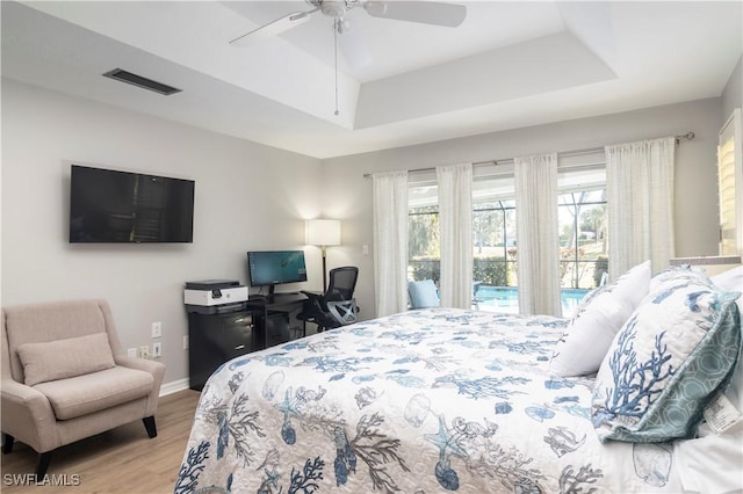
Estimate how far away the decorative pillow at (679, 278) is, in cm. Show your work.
Endpoints: (648, 287), (708, 277)
Real size ~ 22.3 cm
Apparent size = sqrt((708 - 648)**2 + (287 - 277)**2) = 61 px
Focal length ~ 430 px
Distance from the camera = focal length * real size / apparent size = 430 * 22.3 / 61 = 157.2 cm
